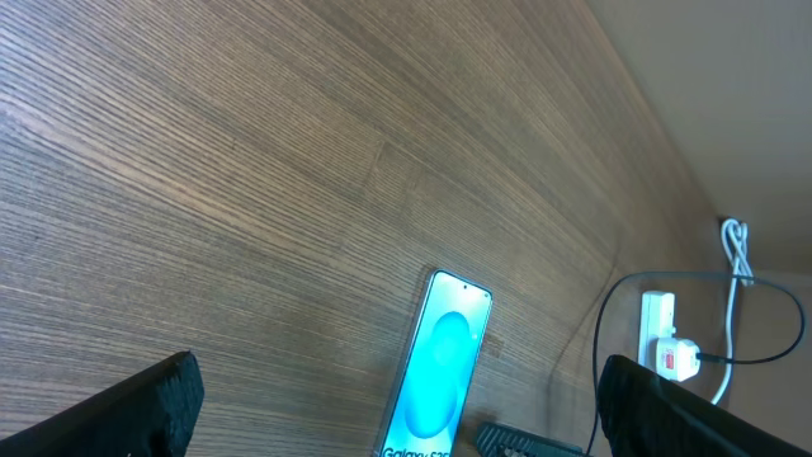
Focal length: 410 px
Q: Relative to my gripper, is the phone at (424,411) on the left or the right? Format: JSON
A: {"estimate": "right"}
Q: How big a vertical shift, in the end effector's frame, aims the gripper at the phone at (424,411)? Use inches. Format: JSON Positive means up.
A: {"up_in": -7.0}
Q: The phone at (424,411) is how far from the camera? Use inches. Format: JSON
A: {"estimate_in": 11.8}
